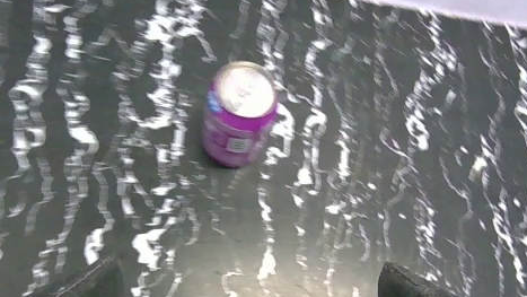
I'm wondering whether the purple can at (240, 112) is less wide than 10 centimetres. yes
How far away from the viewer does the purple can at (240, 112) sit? ~37.9 centimetres
